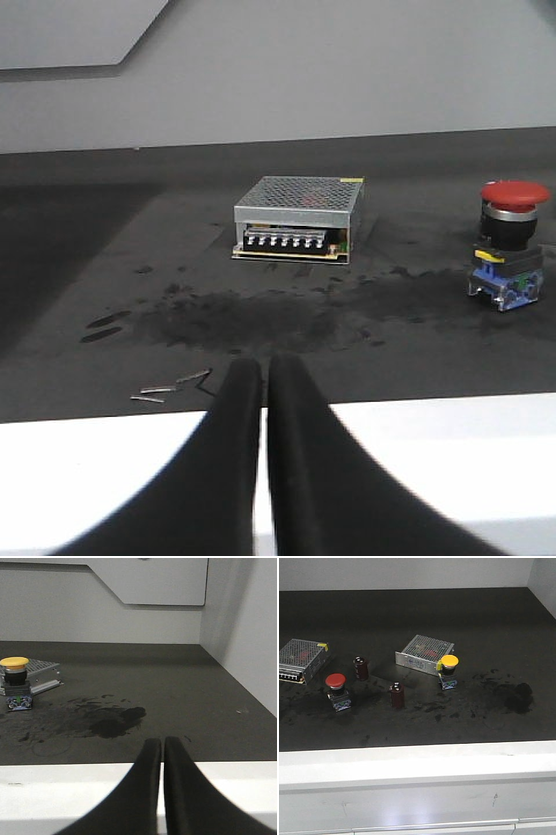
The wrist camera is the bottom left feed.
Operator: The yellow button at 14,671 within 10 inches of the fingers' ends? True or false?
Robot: false
